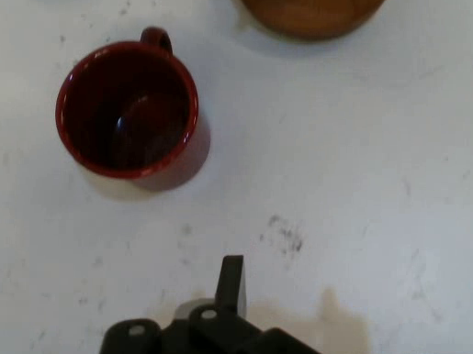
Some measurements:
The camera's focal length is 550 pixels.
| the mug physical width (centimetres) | 9.9 |
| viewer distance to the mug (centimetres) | 47.5 |
